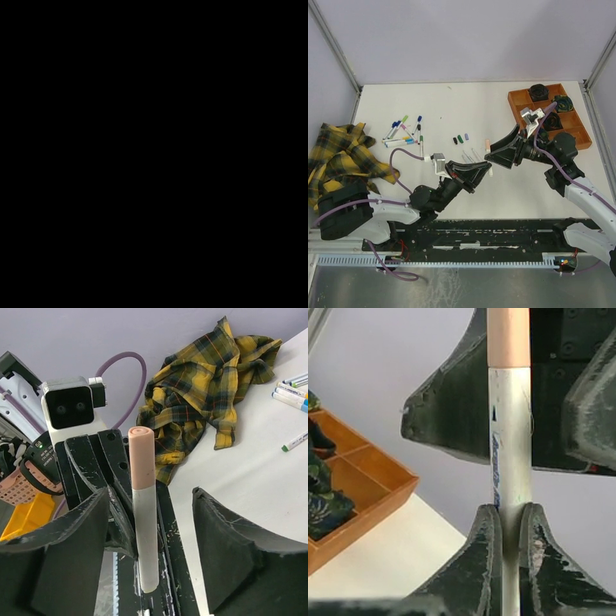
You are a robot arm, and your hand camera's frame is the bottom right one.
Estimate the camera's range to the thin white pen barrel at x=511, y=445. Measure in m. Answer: 0.135 meters
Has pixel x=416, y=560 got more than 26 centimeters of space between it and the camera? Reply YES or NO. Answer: YES
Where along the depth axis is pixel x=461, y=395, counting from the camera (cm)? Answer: 16.7 centimeters
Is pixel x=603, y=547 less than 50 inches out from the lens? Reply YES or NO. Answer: YES
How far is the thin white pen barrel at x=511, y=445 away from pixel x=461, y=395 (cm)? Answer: 4.1 centimeters
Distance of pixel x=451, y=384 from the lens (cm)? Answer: 16.2 centimeters
